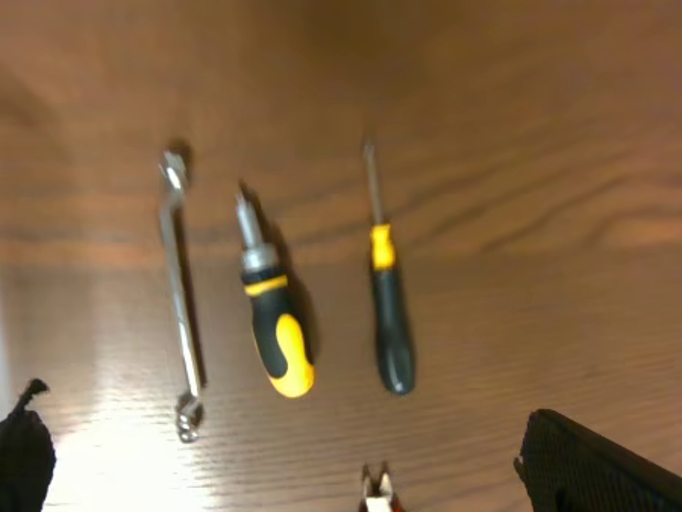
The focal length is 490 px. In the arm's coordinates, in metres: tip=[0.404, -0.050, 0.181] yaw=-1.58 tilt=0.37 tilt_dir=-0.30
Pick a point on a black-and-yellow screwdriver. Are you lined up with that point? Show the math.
Black-and-yellow screwdriver: pixel (281, 338)
Going straight down, the gripper lands at: (245, 305)
Offset right in the image ≈ 0.018 m
Offset up in the image ≈ -0.014 m
Image right, in the arm's axes = (cos(yaw), sin(yaw)) = (cos(-1.58), sin(-1.58)) = (-0.009, -1.000)
Image up, in the arm's axes = (-sin(yaw), cos(yaw)) = (1.000, -0.009)
Move = offset right * image right + offset up * image up = 0.018 * (-0.009, -1.000) + (-0.014) * (1.000, -0.009) = (-0.014, -0.018) m
Goal = tip + move = (0.404, -0.050) + (-0.014, -0.018) = (0.390, -0.068) m
Distance to move = sqrt((-0.014)^2 + (-0.018)^2) = 0.023 m
Lined up (within 0.02 m)? 0.023 >= 0.02, so no
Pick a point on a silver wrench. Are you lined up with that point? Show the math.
Silver wrench: pixel (173, 164)
Going straight down, the gripper lands at: (245, 305)
Offset right in the image ≈ -0.042 m
Offset up in the image ≈ 0.082 m
Image right, in the arm's axes = (cos(yaw), sin(yaw)) = (cos(-1.58), sin(-1.58)) = (-0.009, -1.000)
Image up, in the arm's axes = (-sin(yaw), cos(yaw)) = (1.000, -0.009)
Move = offset right * image right + offset up * image up = -0.042 * (-0.009, -1.000) + 0.082 * (1.000, -0.009) = (0.082, 0.041) m
Goal = tip + move = (0.404, -0.050) + (0.082, 0.041) = (0.486, -0.009) m
Distance to move = sqrt(0.082^2 + 0.041^2) = 0.092 m
Lined up (within 0.02 m)? 0.092 >= 0.02, so no
